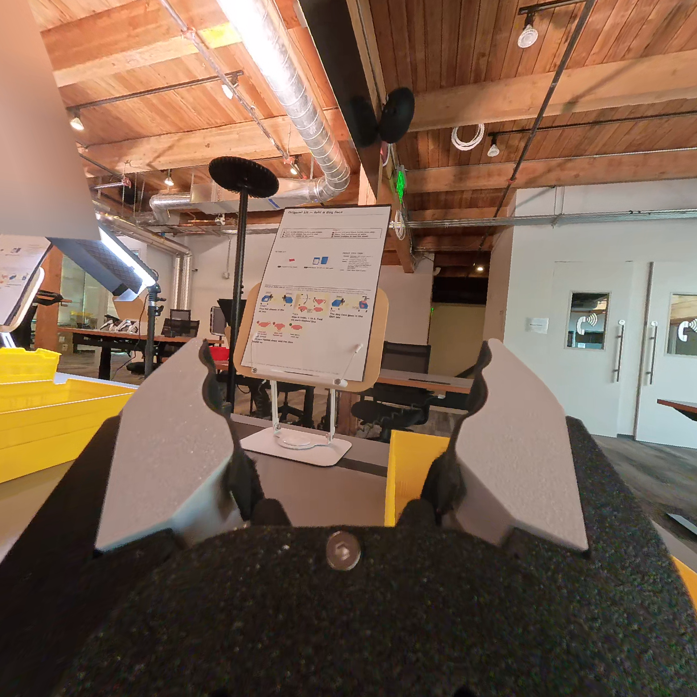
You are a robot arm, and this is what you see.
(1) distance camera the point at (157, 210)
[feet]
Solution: The point at (157, 210) lies at roughly 14 ft from the camera.
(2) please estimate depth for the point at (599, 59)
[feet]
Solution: The scene depth at the point at (599, 59) is 8 ft.
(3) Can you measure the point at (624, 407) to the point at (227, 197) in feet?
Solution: The estimated distance from the point at (227, 197) to the point at (624, 407) is 19 ft.
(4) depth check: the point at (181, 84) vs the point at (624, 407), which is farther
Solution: Of the point at (181, 84) and the point at (624, 407), the more distant from the viewpoint is the point at (624, 407).
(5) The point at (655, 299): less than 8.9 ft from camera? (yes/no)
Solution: No.
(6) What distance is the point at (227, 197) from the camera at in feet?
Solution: Looking through the camera, the point at (227, 197) is about 12 ft away.
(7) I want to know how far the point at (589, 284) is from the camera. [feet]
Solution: As far as I can tell, the point at (589, 284) is 13 ft from the camera.
